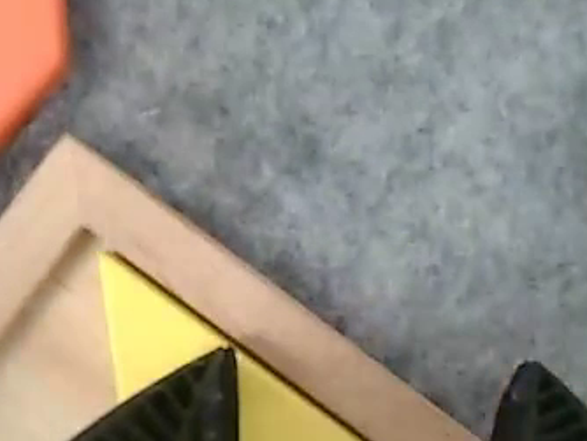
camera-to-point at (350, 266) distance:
5.2 in
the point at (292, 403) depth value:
4.8 in
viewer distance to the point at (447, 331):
5.2 in
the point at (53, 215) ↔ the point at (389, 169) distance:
2.1 in
